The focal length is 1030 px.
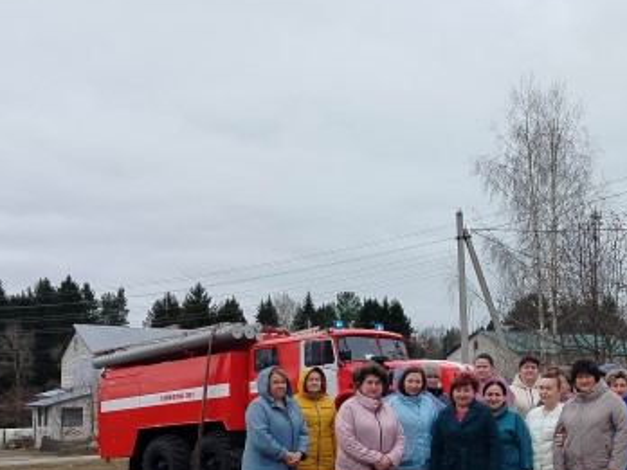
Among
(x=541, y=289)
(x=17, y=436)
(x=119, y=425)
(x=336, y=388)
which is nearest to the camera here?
(x=336, y=388)

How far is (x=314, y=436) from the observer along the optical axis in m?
8.53

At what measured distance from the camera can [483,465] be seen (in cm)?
732

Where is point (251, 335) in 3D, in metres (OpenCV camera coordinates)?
(-0.97, 1.62, 16.59)

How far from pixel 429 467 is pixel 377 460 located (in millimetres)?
787

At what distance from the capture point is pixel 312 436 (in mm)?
8531

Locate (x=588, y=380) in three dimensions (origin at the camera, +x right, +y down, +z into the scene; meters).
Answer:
(1.99, 1.06, 7.25)

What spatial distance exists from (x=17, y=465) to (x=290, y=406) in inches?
1232

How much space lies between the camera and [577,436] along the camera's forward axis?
718 cm

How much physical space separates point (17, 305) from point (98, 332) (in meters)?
16.3

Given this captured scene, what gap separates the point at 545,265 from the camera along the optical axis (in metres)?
28.7

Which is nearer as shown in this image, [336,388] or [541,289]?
[336,388]

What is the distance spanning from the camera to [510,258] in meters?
31.0

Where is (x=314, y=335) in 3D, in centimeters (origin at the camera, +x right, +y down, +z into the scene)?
(2, 158, 1616)

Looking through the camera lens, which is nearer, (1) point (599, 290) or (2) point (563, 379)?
(2) point (563, 379)

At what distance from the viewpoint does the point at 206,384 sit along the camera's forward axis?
1660 centimetres

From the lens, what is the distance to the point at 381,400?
7426 millimetres

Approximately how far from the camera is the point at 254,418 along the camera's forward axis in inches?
311

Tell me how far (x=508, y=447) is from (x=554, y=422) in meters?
0.49

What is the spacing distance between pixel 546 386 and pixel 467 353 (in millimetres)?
18600

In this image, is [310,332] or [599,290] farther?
[599,290]

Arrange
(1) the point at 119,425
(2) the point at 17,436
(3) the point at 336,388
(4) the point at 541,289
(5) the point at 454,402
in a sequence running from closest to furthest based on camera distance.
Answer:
(5) the point at 454,402 < (3) the point at 336,388 < (1) the point at 119,425 < (4) the point at 541,289 < (2) the point at 17,436

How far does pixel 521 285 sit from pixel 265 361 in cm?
1593
